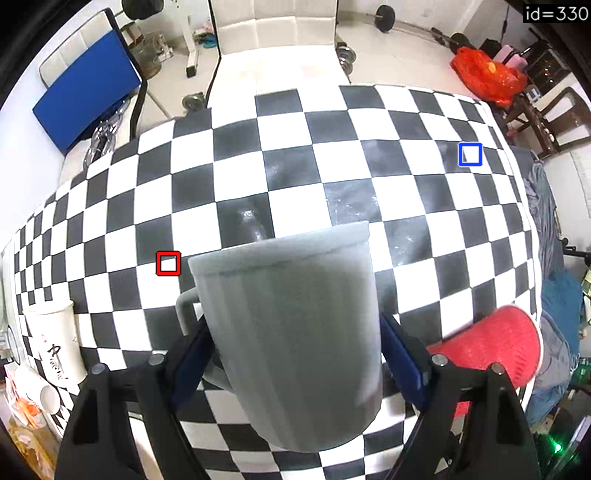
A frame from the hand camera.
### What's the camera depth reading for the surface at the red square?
The depth is 0.215 m.

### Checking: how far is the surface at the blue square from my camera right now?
Close to 0.233 m.

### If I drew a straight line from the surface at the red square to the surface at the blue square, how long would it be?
That's roughly 0.414 m.

